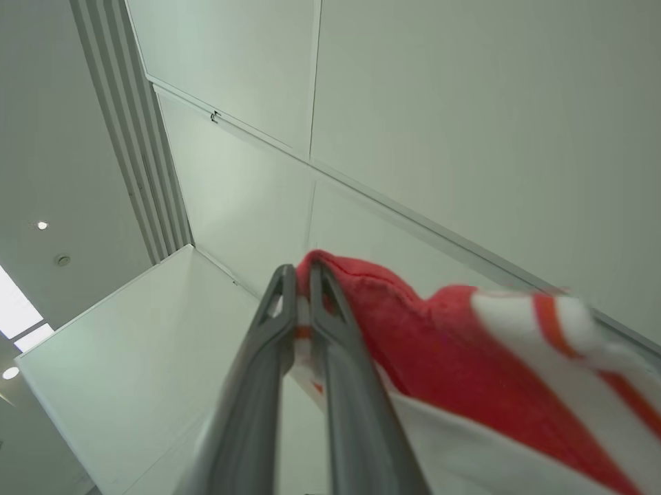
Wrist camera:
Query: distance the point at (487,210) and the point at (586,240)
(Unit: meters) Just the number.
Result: 0.172
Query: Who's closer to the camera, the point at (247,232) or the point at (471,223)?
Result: point at (471,223)
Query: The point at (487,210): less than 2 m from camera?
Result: yep
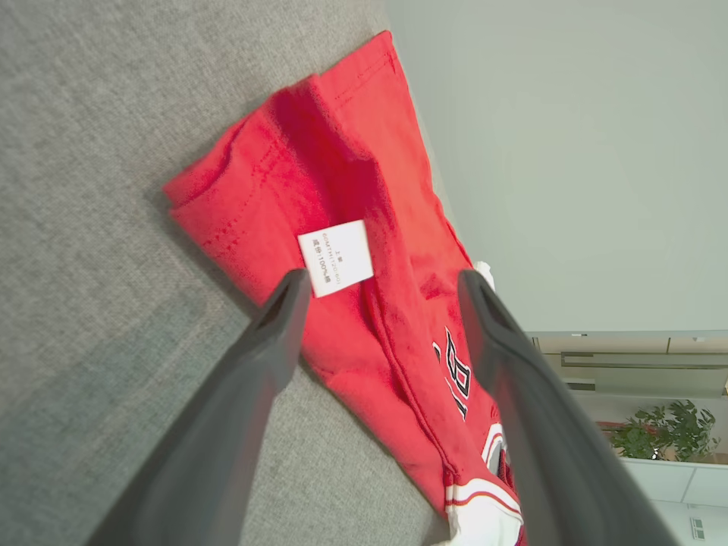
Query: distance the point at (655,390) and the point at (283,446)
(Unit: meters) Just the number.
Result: 4.559
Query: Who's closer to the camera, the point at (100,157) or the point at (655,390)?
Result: point at (100,157)
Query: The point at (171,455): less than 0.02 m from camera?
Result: nope
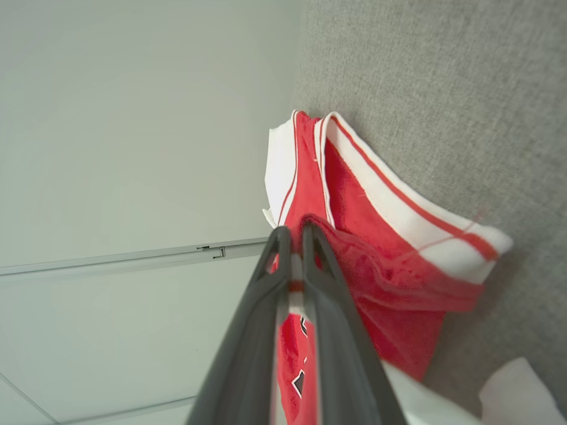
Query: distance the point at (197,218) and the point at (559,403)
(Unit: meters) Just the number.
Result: 0.726
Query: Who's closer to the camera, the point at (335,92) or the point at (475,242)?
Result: point at (475,242)
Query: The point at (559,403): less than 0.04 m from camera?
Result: nope
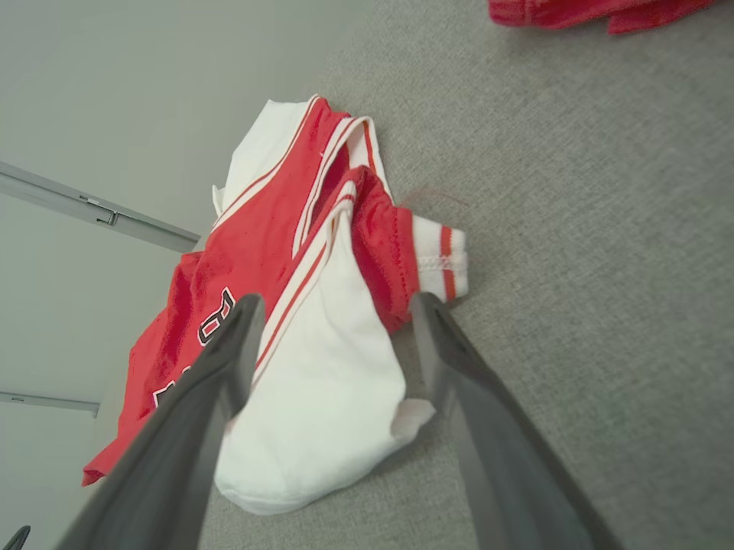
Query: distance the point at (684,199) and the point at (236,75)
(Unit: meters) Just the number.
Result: 0.617
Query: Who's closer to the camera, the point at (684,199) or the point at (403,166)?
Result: point at (684,199)
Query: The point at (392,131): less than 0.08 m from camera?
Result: nope
